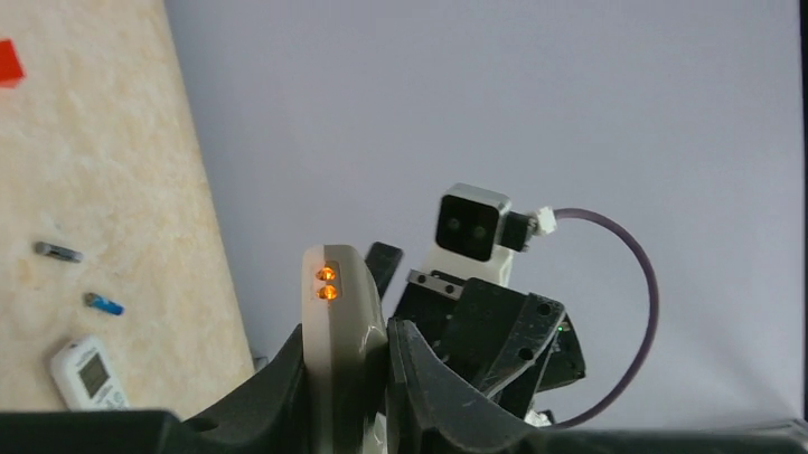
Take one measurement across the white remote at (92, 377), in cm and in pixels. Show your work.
Actual size: about 4.4 cm
Opposite edges: (60, 392), (112, 369)
Size in pixels = sqrt((112 - 60)^2 + (392 - 369)^2) = 57 px
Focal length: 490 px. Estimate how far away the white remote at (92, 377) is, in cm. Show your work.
Depth = focal length * actual size / size in pixels = 490 * 4.4 / 57 = 37.8 cm
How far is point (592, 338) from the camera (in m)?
0.85
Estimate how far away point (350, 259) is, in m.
0.14
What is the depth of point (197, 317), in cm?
63.2
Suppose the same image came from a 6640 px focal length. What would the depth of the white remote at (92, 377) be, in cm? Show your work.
Depth = focal length * actual size / size in pixels = 6640 * 4.4 / 57 = 512.6 cm
